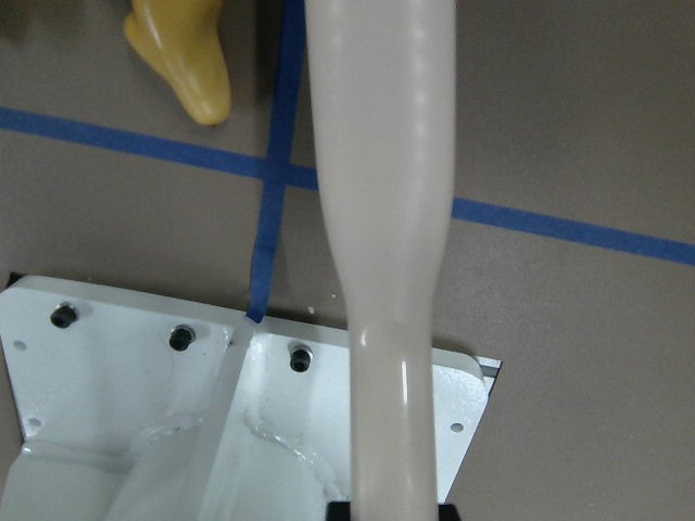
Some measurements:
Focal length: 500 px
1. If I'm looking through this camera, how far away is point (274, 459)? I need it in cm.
27.4cm
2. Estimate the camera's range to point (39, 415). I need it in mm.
292mm
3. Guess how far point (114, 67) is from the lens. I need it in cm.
20.6cm
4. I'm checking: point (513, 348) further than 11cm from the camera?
yes
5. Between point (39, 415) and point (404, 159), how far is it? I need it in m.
0.286m
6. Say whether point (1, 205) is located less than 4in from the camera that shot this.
no
